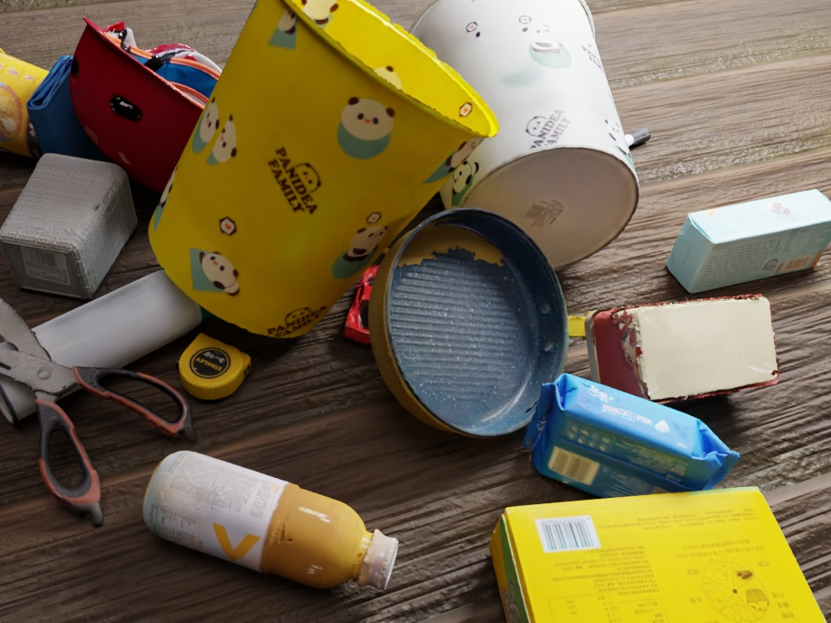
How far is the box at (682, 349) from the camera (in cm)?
73.1
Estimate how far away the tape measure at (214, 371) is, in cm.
74.4
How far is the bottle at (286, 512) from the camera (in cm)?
62.3
